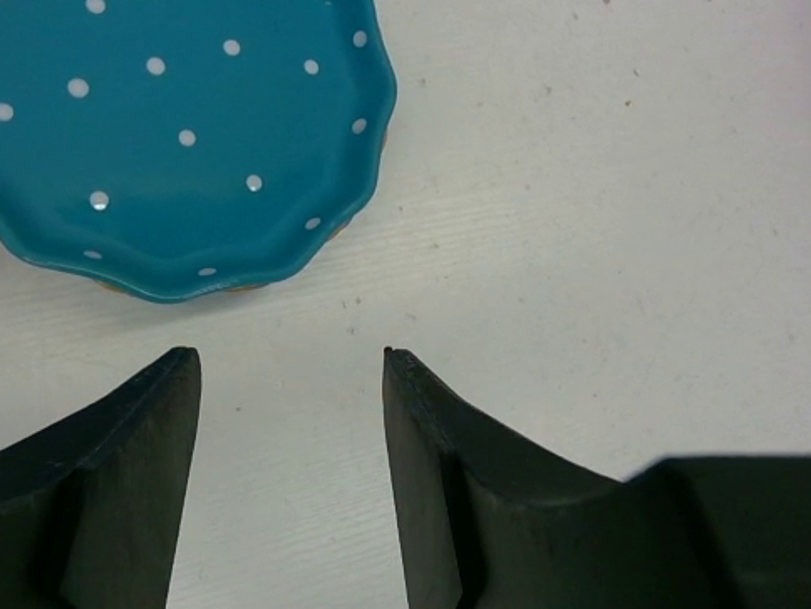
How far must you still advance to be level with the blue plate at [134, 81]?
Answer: 5.8 inches.
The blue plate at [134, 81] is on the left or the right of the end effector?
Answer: Left.
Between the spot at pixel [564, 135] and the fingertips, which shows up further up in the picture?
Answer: The spot at pixel [564, 135].
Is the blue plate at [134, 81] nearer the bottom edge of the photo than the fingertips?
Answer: No.
